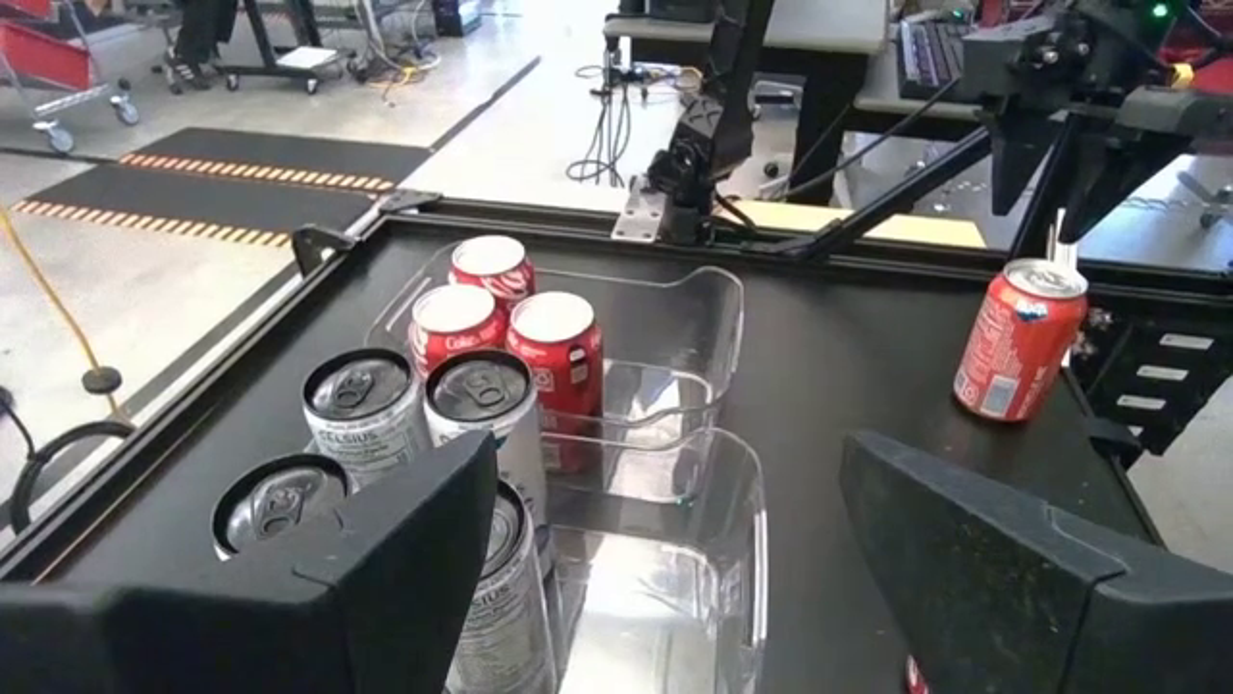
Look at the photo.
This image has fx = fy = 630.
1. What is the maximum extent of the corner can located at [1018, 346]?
5.3 inches
